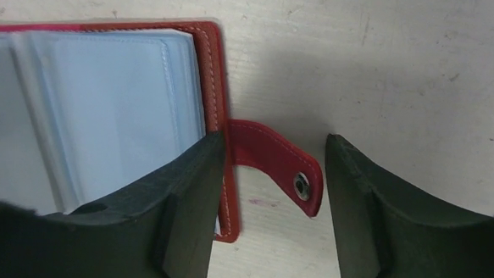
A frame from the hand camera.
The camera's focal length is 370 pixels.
**Question:** So is the holder at (214, 79) left of the fingers, or right of them? Answer in a sentence.
**Answer:** To reach the holder at (214, 79), the hand has to go left.

**Question:** How far forward of the tool tip is the holder at (214, 79), along the tool axis, in centimetres? Answer in a sentence.
**Answer:** Moving straight along its axis, the tool tip reaches the level of the holder at (214, 79) after 2 centimeters.

**Question:** depth of the red snap strap at (281, 164)
Report lengths in centimetres. Answer in a sentence.
**Answer:** The z-distance from the camera to the red snap strap at (281, 164) is 14 centimeters.

